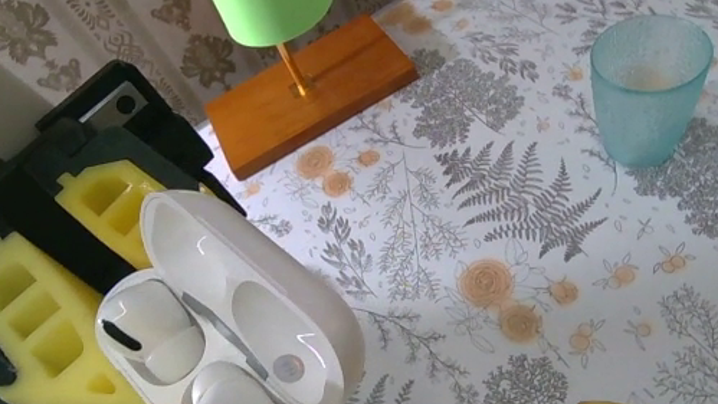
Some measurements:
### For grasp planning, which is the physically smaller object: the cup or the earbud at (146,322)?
The earbud.

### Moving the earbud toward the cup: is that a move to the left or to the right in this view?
Right.

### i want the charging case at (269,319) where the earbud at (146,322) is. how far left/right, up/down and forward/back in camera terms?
28 mm left, 3 mm down, 13 mm forward.

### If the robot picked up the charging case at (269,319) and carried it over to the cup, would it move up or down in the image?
Up.

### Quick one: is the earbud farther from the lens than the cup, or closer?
Closer.

